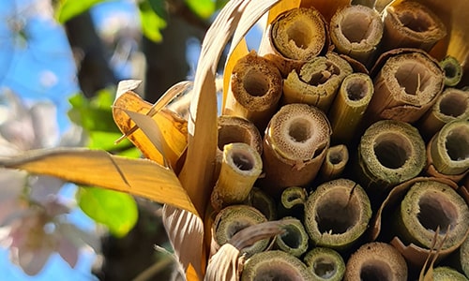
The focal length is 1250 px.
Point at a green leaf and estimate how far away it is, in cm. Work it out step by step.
Position in the image: (109, 209)
Edges: (78, 191), (135, 223)
Apparent size = √((135 − 78)² + (223 − 191)²) = 65 px
Real size ≈ 2.8 cm
Distance from the camera = focal length × real size ÷ apparent size = 1250 × 2.8 ÷ 65 = 53.8 cm
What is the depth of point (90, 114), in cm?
55.7
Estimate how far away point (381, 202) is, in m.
0.364
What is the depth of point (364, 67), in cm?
36.9
